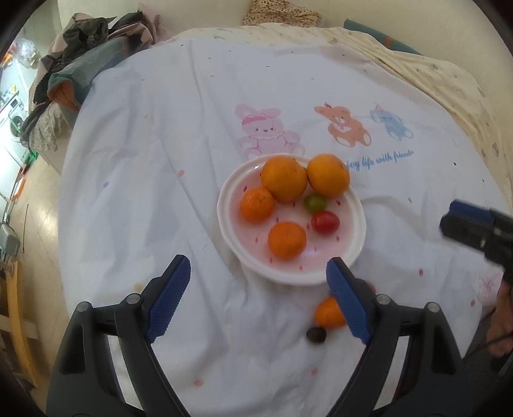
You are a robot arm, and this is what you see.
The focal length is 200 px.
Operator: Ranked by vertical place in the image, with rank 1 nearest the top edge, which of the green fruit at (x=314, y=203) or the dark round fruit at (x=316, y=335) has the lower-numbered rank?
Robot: the green fruit
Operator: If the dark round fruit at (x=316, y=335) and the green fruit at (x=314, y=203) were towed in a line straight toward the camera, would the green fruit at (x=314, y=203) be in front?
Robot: no
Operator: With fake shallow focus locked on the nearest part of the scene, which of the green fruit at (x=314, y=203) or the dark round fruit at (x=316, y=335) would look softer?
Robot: the green fruit
